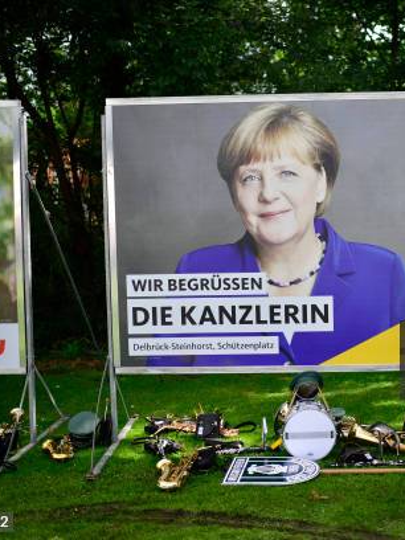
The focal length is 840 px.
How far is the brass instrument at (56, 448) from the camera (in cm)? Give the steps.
Endpoints: (41, 448), (74, 448)
Actual span ≈ 29.4 cm
Apparent span = 74 - 41 = 33 px
Depth = focal length × actual span / apparent span = 840 × 29.4 / 33 = 748.4 cm
